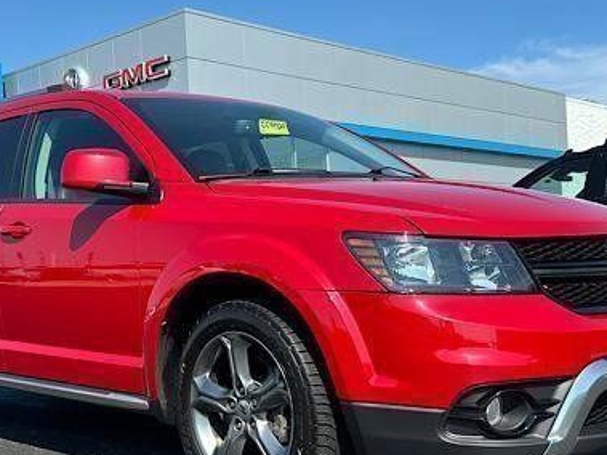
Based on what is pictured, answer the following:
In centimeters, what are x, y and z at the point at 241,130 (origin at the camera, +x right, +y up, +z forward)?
(-31, 48, 471)

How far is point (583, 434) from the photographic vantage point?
3.26 m

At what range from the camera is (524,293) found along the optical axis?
10.7 feet

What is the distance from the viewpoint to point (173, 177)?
408cm

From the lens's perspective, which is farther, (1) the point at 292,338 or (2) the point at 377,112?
(2) the point at 377,112

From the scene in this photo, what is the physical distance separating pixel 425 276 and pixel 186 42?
19.3 metres

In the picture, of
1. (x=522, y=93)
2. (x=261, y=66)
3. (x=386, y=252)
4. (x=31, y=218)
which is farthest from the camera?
(x=522, y=93)

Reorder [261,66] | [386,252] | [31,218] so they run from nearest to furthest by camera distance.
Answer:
[386,252] < [31,218] < [261,66]

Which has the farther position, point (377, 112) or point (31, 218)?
point (377, 112)

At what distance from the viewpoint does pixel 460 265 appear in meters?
3.28

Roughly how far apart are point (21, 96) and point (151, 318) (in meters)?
1.99

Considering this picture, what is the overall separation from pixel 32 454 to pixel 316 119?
2.39 metres

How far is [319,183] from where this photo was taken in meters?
3.92

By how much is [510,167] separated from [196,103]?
31.2m

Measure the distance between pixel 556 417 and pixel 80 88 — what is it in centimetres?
310

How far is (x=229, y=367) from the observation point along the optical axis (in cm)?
378

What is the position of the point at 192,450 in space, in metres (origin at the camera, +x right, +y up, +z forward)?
(-0.46, -0.92, 3.83)

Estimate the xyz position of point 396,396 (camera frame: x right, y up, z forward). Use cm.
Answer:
(32, -58, 324)

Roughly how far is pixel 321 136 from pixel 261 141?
0.45 meters

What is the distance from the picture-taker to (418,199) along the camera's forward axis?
355 centimetres

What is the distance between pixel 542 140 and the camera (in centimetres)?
3659

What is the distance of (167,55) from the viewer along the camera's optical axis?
2231 centimetres

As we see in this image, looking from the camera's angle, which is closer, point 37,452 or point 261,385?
point 261,385
